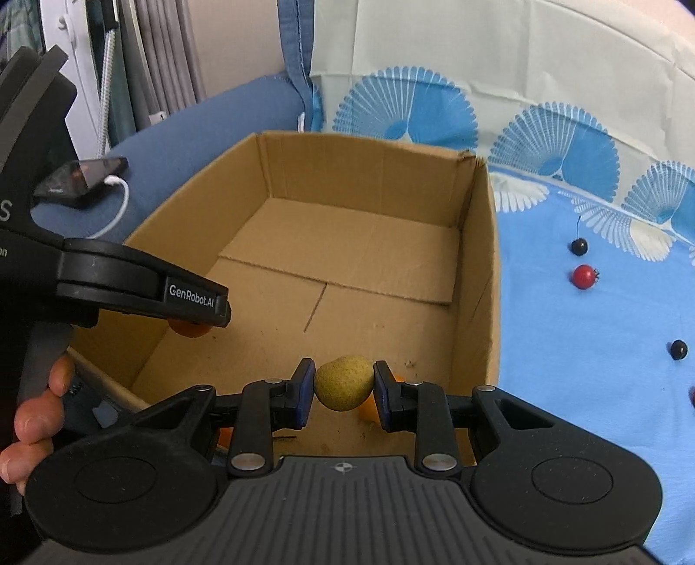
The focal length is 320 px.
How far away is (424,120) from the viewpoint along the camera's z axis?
51.2 centimetres

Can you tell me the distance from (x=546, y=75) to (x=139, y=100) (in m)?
0.880

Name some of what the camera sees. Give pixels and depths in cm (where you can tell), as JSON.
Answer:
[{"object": "mandarin", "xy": [191, 330]}, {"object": "stem", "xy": [577, 230], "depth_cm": 41.0}, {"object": "yellow-green fruit", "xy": [344, 383], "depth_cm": 11.9}, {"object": "red cherry tomato", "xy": [583, 276], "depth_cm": 33.0}]

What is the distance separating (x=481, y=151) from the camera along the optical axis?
50.6cm

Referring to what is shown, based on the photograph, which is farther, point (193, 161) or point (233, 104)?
point (233, 104)

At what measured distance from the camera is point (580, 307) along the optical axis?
319mm

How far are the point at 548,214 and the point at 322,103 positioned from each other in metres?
0.447

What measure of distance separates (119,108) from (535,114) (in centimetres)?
90.6

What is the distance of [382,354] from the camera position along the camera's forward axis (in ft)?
0.894

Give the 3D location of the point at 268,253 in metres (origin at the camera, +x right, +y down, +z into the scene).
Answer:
(-0.087, -0.043, 0.362)

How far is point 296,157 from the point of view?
0.382m

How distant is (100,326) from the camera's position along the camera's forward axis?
0.675 ft

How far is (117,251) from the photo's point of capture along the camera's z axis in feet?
0.284

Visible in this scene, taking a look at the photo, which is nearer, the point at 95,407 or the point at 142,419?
the point at 142,419

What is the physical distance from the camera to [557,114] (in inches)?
16.15

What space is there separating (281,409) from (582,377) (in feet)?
1.043

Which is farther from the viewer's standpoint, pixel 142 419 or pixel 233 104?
pixel 233 104

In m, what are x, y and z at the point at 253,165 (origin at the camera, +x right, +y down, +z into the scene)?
(-0.117, -0.159, 0.380)
